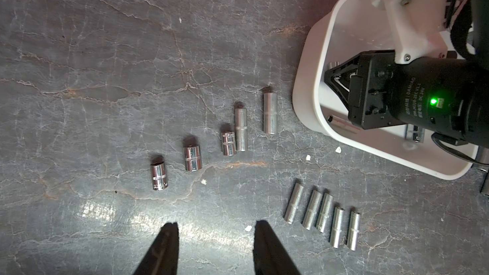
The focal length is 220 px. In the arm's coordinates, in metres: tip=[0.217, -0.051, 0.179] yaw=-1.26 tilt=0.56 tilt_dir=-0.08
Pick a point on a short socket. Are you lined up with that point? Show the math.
Short socket: pixel (192, 150)
Spot straight below the gripper: (181, 159)
Gap right in the picture ≈ 0.011 m
Gap up in the picture ≈ 0.011 m
Picture right, in the arm's axes = (cos(yaw), sin(yaw)) = (cos(-1.26), sin(-1.26)) = (0.306, -0.952)
Picture up, in the arm's axes = (-sin(yaw), cos(yaw)) = (0.952, 0.306)
Move = gap right × picture right + gap up × picture up = 0.011 × (0.306, -0.952) + 0.011 × (0.952, 0.306) = (0.014, -0.007) m
Goal = tip + move = (0.217, -0.051) + (0.014, -0.007) = (0.231, -0.058) m
Length of the move = √(0.014² + (-0.007)²) = 0.016 m
Lined up (within 0.02 m)? 0.016 < 0.02, so yes
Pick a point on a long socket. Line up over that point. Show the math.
Long socket: pixel (289, 217)
Spot straight below the gripper: (181, 159)
Gap right in the picture ≈ 0.136 m
Gap up in the picture ≈ -0.072 m
Picture right, in the arm's axes = (cos(yaw), sin(yaw)) = (cos(-1.26), sin(-1.26)) = (0.306, -0.952)
Picture up, in the arm's axes = (-sin(yaw), cos(yaw)) = (0.952, 0.306)
Move = gap right × picture right + gap up × picture up = 0.136 × (0.306, -0.952) + (-0.072) × (0.952, 0.306) = (-0.027, -0.152) m
Goal = tip + move = (0.217, -0.051) + (-0.027, -0.152) = (0.190, -0.203) m
Length of the move = √((-0.027)² + (-0.152)²) = 0.154 m
Lined up before the move (within 0.02 m)? 0.154 ≥ 0.02, so no
